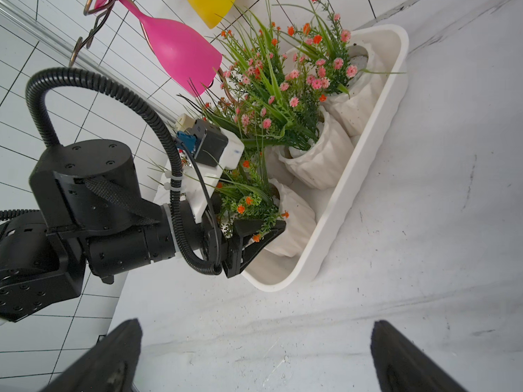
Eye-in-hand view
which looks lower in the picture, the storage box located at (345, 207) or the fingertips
The fingertips are lower in the picture.
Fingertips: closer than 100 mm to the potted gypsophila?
nope
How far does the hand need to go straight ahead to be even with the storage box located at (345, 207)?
Roughly 197 mm ahead of the tips.
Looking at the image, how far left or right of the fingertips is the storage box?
Around 111 mm right.
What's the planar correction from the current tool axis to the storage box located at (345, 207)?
Move the gripper 111 mm right and 53 mm down.
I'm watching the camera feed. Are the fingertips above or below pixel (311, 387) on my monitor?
In the image, the fingertips are above pixel (311, 387).
